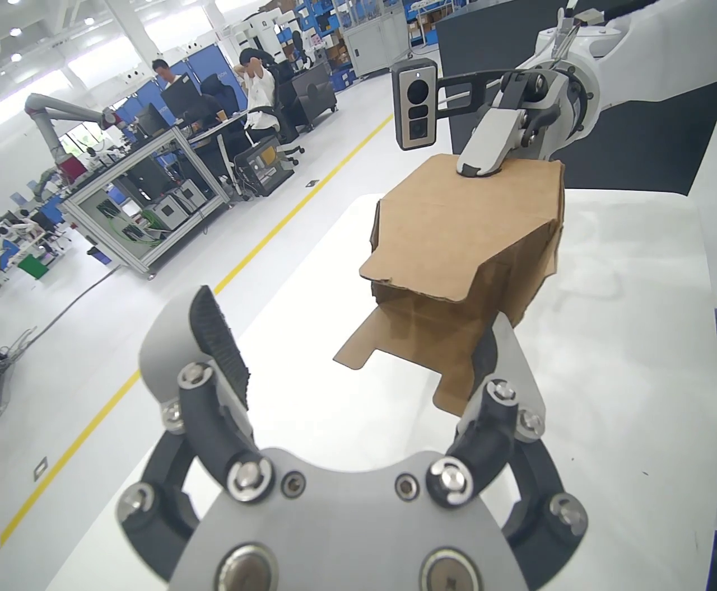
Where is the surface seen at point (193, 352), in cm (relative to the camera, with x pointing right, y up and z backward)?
(-4.9, -1.7, -8.3)

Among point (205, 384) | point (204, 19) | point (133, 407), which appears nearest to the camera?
point (205, 384)

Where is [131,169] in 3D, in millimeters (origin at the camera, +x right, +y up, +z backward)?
(-2242, 1322, -2614)

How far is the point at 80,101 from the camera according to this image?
4.446 metres

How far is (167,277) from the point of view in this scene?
2377 millimetres

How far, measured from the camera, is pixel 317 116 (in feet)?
12.571

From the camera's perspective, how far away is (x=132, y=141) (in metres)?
2.503

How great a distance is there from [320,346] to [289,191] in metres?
2.535

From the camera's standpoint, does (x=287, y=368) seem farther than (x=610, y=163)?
No

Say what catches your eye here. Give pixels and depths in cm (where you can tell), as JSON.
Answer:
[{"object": "brown cardboard carton", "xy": [471, 234]}, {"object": "white table", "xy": [615, 347], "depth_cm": 25.8}]

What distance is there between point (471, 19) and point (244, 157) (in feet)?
7.863

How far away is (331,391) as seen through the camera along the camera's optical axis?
13.92 inches

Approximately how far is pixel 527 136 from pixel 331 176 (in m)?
2.520

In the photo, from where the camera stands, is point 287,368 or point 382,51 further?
point 382,51

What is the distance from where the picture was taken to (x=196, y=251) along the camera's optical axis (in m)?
2.518

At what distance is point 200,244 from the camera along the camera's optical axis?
2.567 meters

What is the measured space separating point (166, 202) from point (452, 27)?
2723 millimetres

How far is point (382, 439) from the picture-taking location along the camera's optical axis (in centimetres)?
29.3
